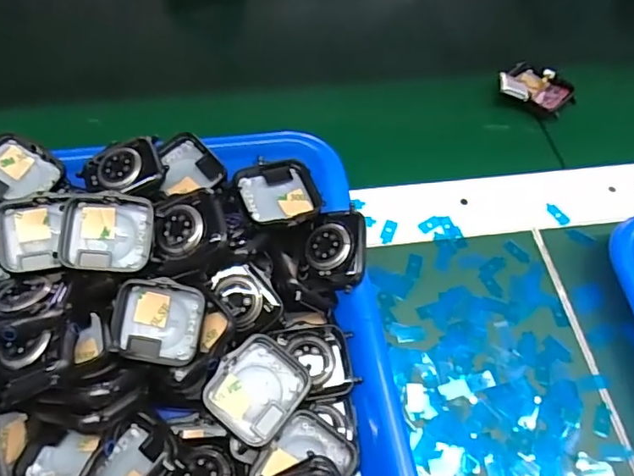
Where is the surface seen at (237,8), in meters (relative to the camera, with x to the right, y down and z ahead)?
(-0.154, -0.443, 1.039)

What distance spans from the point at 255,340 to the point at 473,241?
153mm

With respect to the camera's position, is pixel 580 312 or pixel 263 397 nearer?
pixel 263 397

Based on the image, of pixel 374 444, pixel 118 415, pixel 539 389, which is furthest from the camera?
pixel 539 389

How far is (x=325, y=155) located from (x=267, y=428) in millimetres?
157

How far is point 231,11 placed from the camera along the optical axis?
102.7 cm

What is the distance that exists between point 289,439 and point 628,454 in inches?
6.67

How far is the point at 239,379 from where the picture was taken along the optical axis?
0.813 ft

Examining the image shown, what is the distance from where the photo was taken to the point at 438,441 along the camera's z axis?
0.899ft

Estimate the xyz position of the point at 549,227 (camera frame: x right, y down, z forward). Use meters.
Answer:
(0.142, -0.006, 0.344)

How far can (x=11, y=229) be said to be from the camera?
0.252m

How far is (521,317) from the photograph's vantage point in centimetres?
31.0

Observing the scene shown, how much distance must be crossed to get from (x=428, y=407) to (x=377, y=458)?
0.144 ft

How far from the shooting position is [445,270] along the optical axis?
0.321m

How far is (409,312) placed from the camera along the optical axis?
12.08 inches

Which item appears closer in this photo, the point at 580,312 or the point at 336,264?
the point at 336,264

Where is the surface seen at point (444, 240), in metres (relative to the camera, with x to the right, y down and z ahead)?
(0.076, 0.002, 0.331)

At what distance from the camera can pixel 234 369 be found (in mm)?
249

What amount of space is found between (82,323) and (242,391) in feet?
0.266

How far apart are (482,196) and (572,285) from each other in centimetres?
7.3

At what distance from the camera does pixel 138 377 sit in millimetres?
238

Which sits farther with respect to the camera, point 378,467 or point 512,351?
point 512,351

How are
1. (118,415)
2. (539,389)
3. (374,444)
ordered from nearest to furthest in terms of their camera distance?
(118,415) → (374,444) → (539,389)
